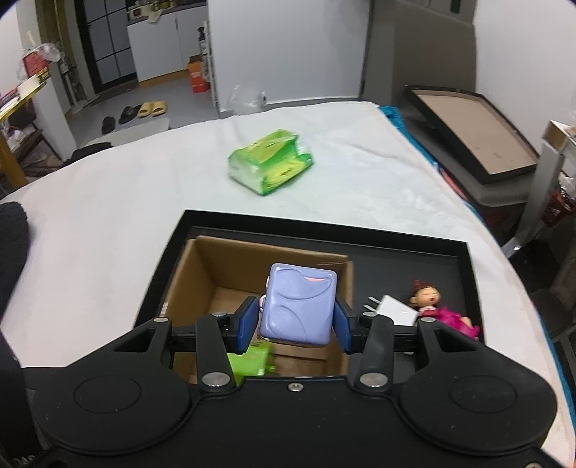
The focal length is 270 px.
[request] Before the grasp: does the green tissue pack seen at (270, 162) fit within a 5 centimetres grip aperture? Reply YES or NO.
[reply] NO
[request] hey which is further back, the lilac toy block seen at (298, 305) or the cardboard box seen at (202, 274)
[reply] cardboard box
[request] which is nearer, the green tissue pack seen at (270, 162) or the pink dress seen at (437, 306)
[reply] pink dress
